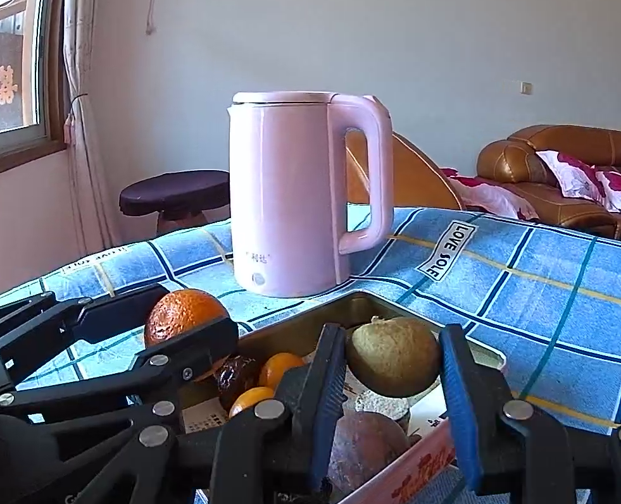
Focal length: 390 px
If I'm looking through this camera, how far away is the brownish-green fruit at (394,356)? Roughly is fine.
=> 4 inches, roughly.
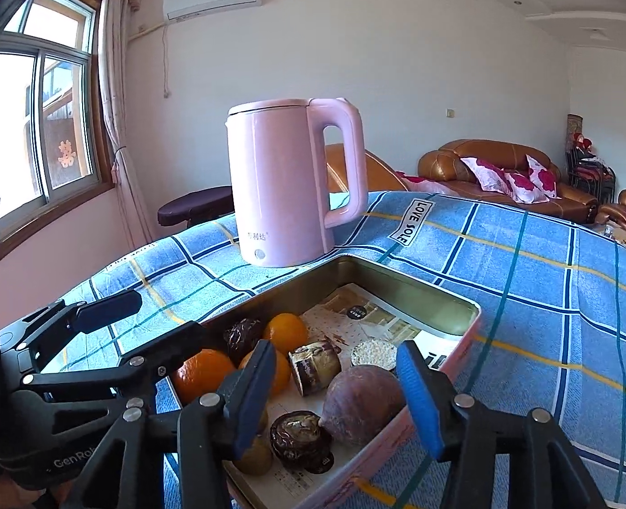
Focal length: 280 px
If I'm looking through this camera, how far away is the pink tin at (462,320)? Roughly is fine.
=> 8 inches, roughly.
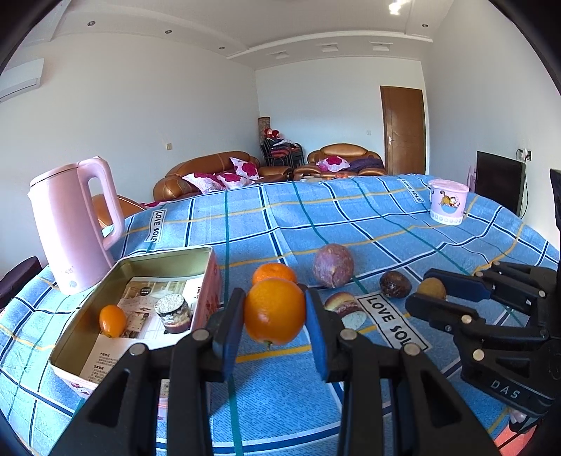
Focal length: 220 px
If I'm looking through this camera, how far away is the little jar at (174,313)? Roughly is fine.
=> 7 inches, roughly.
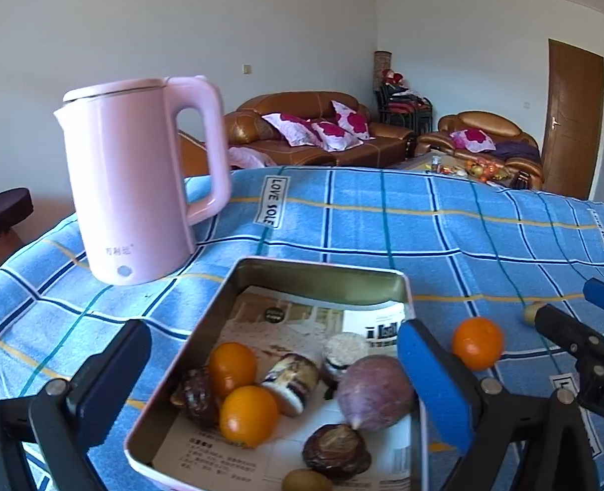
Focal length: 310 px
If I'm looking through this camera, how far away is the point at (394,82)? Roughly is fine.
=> 141 inches, roughly.
